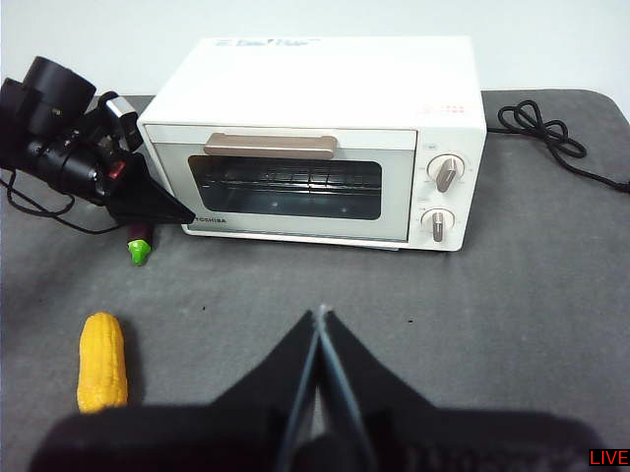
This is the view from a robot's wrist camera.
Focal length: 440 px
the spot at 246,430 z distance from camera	5 cm.
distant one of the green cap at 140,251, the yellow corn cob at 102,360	The green cap.
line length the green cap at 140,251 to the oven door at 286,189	22 cm.
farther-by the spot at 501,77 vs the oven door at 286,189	31 cm.
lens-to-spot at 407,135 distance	44 cm.
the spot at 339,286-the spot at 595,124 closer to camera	The spot at 339,286.
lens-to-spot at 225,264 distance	59 cm.
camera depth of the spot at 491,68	82 cm.
